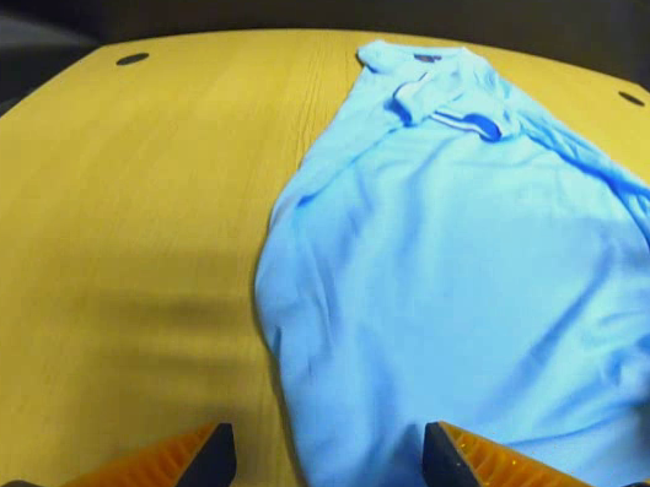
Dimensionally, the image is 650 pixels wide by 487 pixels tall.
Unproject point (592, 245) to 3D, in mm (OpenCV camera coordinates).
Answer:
(178, 0, 223)

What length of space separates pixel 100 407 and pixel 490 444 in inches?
6.59

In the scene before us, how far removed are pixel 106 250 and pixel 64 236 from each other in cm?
4.4

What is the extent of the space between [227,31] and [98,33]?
256 millimetres

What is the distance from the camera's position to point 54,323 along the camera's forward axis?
18.0 cm

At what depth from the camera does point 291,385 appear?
16.0 centimetres

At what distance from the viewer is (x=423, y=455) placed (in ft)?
0.44

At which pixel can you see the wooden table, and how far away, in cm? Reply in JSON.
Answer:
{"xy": [65, 236], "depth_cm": 22.7}

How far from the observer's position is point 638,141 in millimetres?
363

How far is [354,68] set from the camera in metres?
0.44

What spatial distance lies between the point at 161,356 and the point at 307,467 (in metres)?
0.09

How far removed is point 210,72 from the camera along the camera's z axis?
428 millimetres

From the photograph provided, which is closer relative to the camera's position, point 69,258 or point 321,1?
point 69,258

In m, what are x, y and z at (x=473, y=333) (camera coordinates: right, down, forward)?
(0.072, 0.049, 0.180)

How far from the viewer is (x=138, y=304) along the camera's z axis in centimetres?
19.2

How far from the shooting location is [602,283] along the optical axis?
19.9 cm

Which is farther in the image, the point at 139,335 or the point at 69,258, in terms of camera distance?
the point at 69,258
